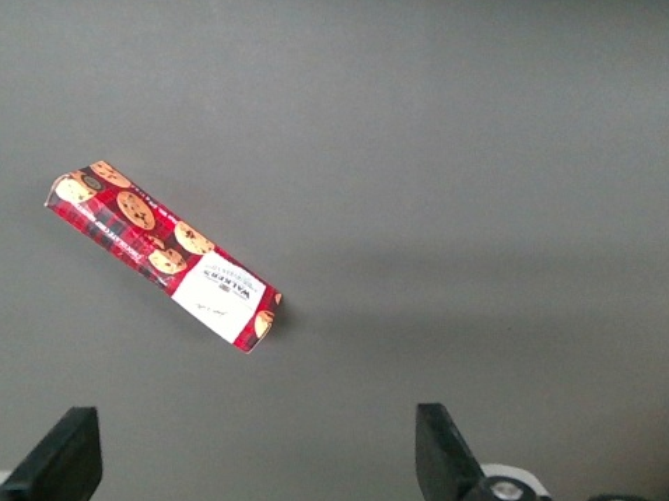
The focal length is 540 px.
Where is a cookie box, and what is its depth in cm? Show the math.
Position in the image: (95, 198)
Edges: (63, 175), (269, 327)
Apparent span = √((269 − 63)² + (327 − 175)²) = 256 px
Actual span ≈ 24.0 cm
Distance = focal length × actual span ÷ apparent span = 540 × 24.0 ÷ 256 = 50.6 cm
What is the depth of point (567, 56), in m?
0.527
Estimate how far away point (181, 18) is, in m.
0.516
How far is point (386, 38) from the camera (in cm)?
52.1
